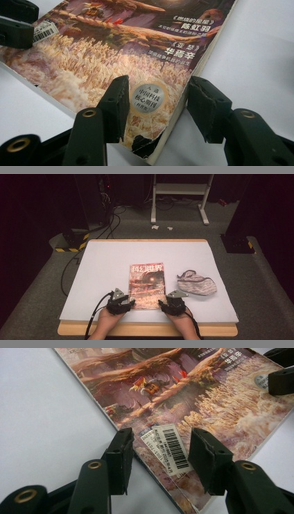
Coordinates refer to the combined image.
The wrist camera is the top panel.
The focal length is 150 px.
Which one's further back, pixel (249, 54) or the round silver sticker at (149, 97)?
Answer:
pixel (249, 54)
distance from camera to the magazine at (121, 52)? (in m)
Answer:
0.121 metres
Distance of pixel (168, 153) relative to the magazine at (121, 52)? (in m)
Answer:
0.081 metres
the depth at pixel (216, 149)? (in m)
Answer:
0.094 metres
how far away is pixel (168, 153) from the camera in this shot
(in m)
Answer:
0.094 metres
